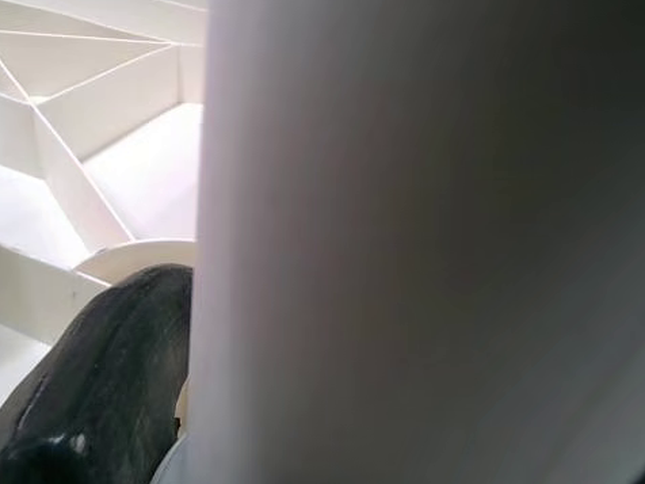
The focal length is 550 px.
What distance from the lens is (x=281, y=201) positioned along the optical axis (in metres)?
0.059

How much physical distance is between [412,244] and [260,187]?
0.060ft

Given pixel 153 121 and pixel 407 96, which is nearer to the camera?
pixel 407 96

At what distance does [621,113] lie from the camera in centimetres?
4.5

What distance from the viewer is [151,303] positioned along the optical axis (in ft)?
0.245

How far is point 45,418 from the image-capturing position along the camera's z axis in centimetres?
5.7

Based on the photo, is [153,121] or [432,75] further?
[153,121]

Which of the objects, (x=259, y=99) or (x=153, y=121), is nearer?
(x=259, y=99)

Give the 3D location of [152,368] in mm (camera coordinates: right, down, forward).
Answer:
(-22, 16, 70)

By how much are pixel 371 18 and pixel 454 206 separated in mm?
18

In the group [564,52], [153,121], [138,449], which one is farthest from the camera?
[153,121]

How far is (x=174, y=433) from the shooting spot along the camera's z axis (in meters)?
0.075

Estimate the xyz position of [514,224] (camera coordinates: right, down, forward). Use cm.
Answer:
(1.7, -0.2, 4.9)

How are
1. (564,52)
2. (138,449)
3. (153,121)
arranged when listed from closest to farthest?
1. (564,52)
2. (138,449)
3. (153,121)

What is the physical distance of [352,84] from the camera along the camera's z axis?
5.1cm

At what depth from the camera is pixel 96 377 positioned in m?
0.061

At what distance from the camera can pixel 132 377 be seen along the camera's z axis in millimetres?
65

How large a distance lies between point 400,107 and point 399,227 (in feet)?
0.036

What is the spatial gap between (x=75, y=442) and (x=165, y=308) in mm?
24

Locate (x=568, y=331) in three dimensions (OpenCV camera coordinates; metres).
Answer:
(0.025, 0.009, 0.056)

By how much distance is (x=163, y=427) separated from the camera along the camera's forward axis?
7.1cm
